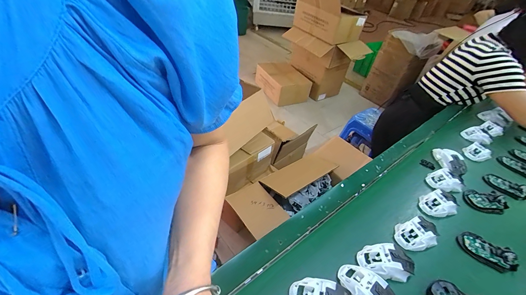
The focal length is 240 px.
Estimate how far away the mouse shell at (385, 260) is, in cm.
49.0
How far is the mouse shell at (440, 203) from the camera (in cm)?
62.0
